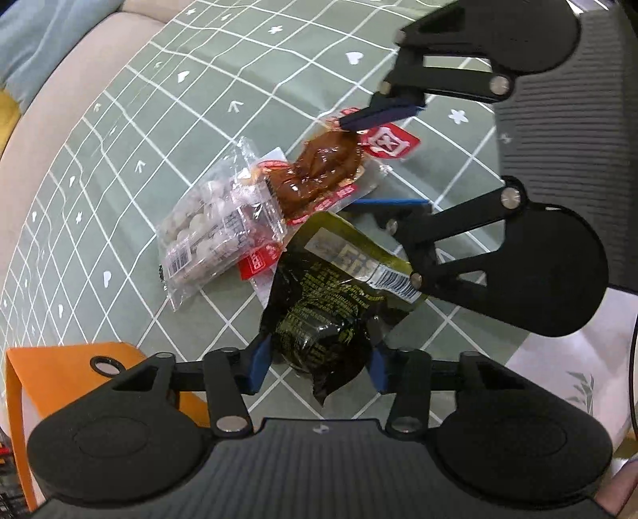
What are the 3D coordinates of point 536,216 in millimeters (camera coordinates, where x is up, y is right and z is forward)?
(16, 69, 76)

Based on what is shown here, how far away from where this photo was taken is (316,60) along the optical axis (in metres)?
0.202

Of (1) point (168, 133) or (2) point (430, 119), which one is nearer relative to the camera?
(2) point (430, 119)

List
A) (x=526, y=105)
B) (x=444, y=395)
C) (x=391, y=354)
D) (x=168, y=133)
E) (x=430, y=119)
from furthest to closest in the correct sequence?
(x=168, y=133)
(x=430, y=119)
(x=444, y=395)
(x=391, y=354)
(x=526, y=105)

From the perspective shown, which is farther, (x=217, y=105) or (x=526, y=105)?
(x=217, y=105)

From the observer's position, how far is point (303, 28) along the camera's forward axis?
21.2 centimetres

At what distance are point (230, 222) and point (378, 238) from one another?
0.284ft

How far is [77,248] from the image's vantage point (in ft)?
0.786

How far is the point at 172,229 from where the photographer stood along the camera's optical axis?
183 millimetres

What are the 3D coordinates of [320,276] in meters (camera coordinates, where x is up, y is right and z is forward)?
(-0.005, 0.000, 0.143)

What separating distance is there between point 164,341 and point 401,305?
17.1 cm

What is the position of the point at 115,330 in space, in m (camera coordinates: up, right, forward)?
(-0.056, -0.180, 0.212)

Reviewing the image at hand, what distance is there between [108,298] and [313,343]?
206 millimetres

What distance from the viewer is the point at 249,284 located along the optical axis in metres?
0.188

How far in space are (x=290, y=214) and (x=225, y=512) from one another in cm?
14.9

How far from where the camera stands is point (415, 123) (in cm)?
17.8

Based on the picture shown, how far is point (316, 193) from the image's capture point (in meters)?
0.164

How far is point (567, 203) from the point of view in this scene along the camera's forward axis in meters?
0.065

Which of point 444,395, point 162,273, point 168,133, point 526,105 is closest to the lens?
point 526,105

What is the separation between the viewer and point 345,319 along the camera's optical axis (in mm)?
136

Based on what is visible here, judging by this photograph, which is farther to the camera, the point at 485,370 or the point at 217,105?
the point at 217,105

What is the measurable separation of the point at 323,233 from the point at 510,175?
89mm

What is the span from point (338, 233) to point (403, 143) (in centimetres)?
7.0
